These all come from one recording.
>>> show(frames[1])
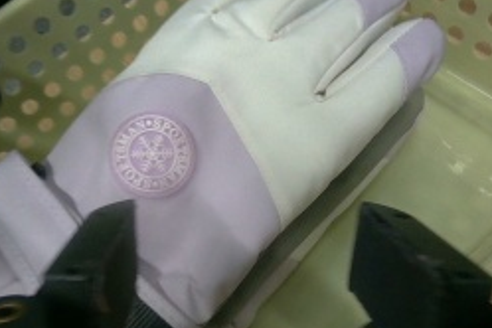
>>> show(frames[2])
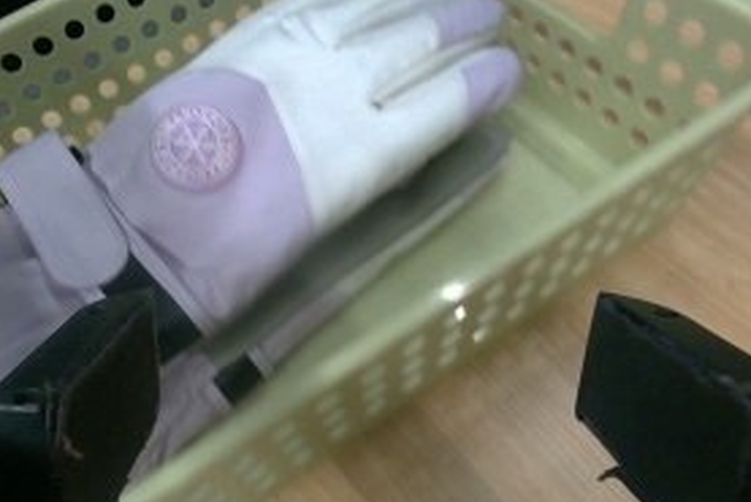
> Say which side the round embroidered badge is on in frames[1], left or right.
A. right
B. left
B
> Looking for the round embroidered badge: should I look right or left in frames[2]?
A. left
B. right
A
